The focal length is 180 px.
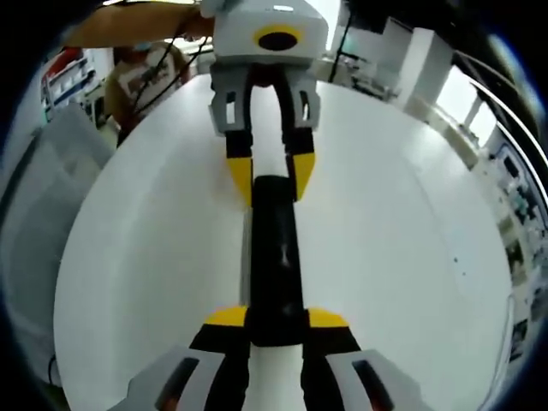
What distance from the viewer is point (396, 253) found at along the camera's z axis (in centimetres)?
18.4

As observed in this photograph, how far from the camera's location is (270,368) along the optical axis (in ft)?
0.374

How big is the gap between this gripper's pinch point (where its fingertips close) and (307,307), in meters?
0.033

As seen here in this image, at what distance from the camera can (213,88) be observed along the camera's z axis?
11.2 centimetres

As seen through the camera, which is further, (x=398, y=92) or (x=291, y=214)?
(x=398, y=92)

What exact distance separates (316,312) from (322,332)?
2.1 cm

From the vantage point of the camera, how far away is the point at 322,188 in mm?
219

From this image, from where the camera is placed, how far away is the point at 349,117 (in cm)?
35.8

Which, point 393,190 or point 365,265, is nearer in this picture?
point 365,265

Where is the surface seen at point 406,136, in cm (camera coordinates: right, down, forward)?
(38.1, -24.3, 38.4)

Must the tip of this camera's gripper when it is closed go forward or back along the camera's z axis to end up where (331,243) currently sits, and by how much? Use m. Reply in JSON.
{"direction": "forward", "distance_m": 0.053}

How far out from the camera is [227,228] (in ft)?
0.580

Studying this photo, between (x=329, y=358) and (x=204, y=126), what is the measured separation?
1.114 ft

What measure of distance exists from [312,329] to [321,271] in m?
0.090

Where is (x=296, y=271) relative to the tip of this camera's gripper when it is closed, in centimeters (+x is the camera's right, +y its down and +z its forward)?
(0.4, -1.9, -0.1)

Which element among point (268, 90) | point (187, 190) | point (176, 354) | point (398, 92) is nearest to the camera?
point (176, 354)

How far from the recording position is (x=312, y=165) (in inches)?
6.24

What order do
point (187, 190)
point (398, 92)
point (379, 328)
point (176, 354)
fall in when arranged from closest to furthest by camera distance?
point (176, 354) < point (379, 328) < point (187, 190) < point (398, 92)

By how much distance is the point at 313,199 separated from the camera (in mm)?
208

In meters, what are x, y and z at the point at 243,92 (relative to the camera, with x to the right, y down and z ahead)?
(-0.025, -0.102, 0.119)

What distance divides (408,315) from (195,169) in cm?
31.6

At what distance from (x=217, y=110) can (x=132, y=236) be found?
15.8 centimetres

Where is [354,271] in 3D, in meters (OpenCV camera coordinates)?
(0.081, 0.052, 0.167)

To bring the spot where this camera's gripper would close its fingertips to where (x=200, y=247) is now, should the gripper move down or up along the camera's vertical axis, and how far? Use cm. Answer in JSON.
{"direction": "up", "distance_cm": 2.9}

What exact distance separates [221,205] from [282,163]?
0.102 meters

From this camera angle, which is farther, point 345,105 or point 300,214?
point 345,105

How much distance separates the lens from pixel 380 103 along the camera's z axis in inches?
20.79
